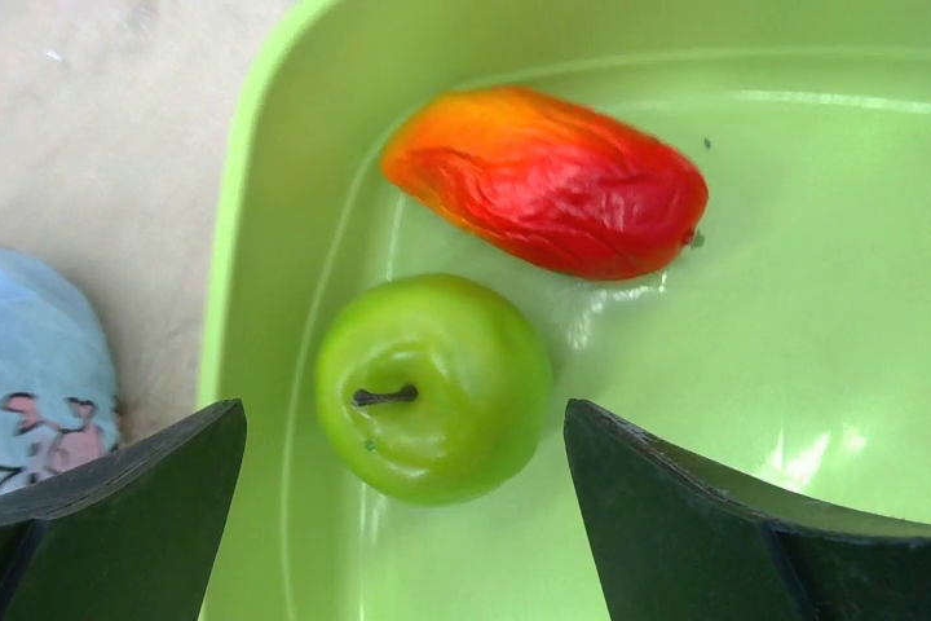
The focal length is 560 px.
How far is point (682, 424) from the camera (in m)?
0.204
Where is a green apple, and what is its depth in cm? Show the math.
Location: (432, 387)
Edge pixels: (316, 390), (550, 390)
Span in pixels = 550 - 316 = 234 px
Physical span: about 7.8 cm
Distance from the camera = focal length * physical span / span in pixels = 560 * 7.8 / 234 = 18.7 cm
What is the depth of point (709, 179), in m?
0.201
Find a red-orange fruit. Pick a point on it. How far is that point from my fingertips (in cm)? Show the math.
Where the fingertips would meet: at (401, 418), depth: about 14.8 cm
Red-orange fruit: at (548, 181), depth: about 17.4 cm
Forward = object depth - fingertip depth = 17.4 - 14.8 = 2.6 cm
Right of the fingertips: about 4.5 cm
Down from the fingertips: about -6.8 cm
Distance = sqrt(forward^2 + right^2 + down^2) = sqrt(2.6^2 + 4.5^2 + (-6.8)^2) = 8.6 cm
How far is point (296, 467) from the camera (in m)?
0.219
